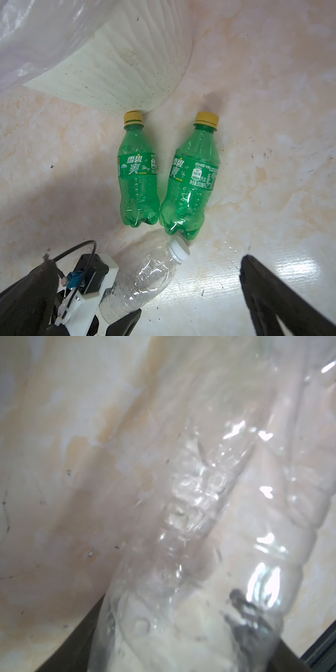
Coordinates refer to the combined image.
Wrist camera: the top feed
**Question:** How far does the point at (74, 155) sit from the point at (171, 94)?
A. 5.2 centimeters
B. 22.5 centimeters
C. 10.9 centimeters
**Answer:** B.

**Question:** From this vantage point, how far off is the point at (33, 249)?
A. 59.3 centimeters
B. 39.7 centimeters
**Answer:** B.

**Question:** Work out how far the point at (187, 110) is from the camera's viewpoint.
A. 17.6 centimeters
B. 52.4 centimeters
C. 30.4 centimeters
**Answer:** C.

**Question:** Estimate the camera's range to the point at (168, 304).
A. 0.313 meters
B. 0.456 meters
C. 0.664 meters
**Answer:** A.

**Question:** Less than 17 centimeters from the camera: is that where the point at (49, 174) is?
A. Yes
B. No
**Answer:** B.

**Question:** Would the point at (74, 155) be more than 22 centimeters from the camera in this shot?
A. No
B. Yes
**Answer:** B.

